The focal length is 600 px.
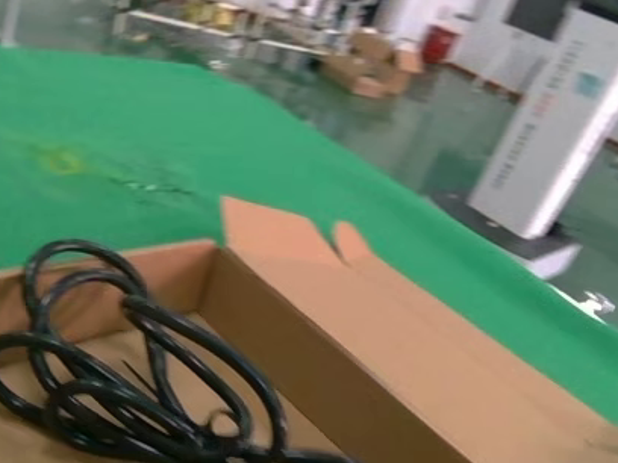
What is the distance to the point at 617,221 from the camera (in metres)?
4.010

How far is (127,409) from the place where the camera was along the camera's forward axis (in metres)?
0.258

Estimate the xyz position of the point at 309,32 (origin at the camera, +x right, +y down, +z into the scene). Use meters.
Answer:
(0.003, -1.700, 5.082)

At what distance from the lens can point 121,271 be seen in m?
0.310

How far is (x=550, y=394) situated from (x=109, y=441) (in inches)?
13.29

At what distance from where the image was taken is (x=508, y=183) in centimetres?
235.8

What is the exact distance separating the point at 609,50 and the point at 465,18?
432.8cm

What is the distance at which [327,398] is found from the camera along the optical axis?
1.092ft

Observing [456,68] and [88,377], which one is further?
[456,68]

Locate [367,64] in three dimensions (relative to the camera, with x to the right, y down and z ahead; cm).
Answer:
(48.3, -139.5, 497.5)

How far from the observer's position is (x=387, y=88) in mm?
5051

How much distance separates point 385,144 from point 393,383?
11.755ft

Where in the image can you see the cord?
[165,424]

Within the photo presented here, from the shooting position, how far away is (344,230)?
555 millimetres

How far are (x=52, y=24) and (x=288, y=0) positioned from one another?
195.9 centimetres

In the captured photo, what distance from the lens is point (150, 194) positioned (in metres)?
0.509

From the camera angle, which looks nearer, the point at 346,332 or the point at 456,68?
the point at 346,332

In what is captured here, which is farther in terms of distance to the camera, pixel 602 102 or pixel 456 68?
pixel 456 68
